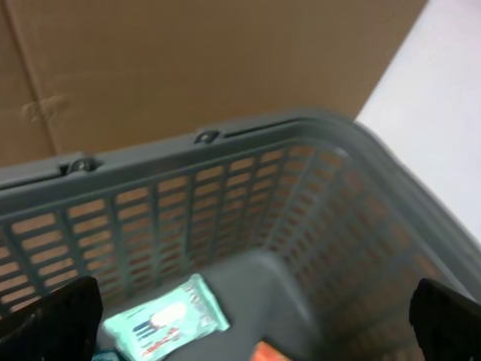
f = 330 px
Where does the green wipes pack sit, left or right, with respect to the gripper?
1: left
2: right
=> 1
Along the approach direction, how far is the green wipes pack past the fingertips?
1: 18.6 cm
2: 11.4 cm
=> 1
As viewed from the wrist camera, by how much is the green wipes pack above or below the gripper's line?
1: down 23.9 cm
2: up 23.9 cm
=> 1
